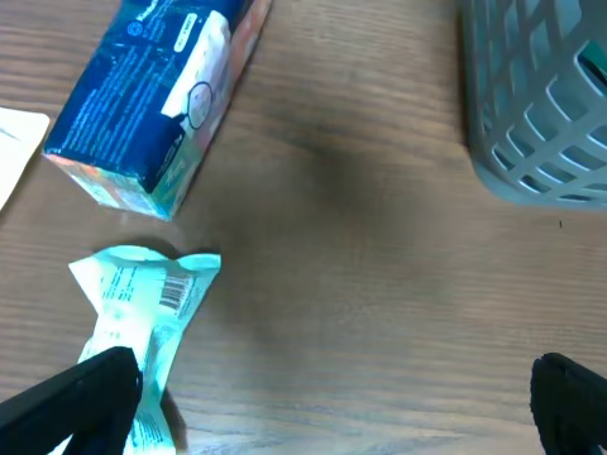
| TCP advance needed to reach the packet at pixel (143, 288) | 10.9 cm |
| the packet at pixel (143, 288) left or right of hand | left |
